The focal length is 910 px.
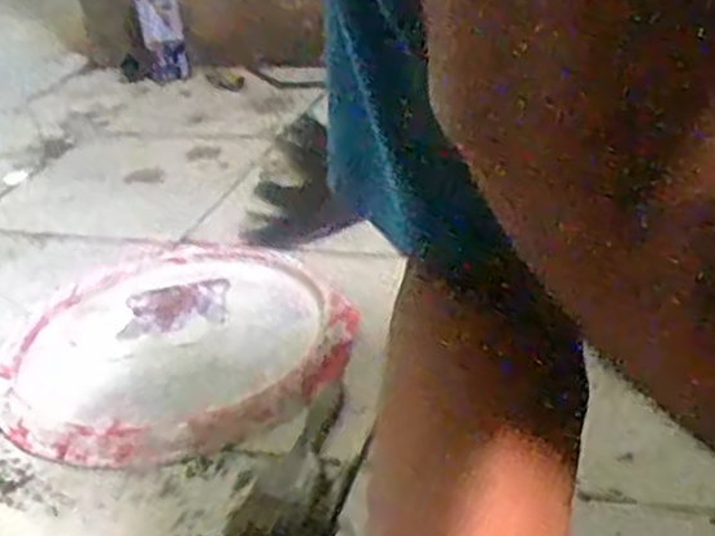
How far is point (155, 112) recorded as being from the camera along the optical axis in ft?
4.514

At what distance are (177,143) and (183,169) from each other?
9.4 cm

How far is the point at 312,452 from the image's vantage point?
2.170 ft

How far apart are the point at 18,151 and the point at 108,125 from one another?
0.440 ft

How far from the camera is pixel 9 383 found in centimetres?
76.0

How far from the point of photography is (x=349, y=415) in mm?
692

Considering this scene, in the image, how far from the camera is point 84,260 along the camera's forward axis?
100.0 cm

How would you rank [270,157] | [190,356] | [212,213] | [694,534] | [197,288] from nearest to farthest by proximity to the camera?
[694,534] < [190,356] < [197,288] < [212,213] < [270,157]

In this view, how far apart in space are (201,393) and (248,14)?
0.894m

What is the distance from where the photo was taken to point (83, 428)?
26.90 inches

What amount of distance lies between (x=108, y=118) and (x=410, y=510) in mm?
1140

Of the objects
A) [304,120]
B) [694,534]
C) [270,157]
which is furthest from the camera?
[304,120]

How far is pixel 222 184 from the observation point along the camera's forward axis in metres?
1.119

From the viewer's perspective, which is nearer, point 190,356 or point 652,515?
point 652,515

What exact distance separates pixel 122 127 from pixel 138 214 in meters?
0.305

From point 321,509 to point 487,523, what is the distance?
12.46 inches

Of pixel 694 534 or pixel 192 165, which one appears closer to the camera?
pixel 694 534

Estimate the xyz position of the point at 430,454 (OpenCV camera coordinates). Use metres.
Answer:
(0.028, 0.072, 0.352)

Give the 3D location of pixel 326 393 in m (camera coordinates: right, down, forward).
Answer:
(-0.024, 0.099, 0.716)

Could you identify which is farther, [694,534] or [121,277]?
[121,277]

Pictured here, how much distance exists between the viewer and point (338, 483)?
0.632 m

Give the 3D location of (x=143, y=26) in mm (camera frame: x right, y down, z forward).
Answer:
(-351, -396, 1488)

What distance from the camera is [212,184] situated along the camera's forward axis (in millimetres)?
1119
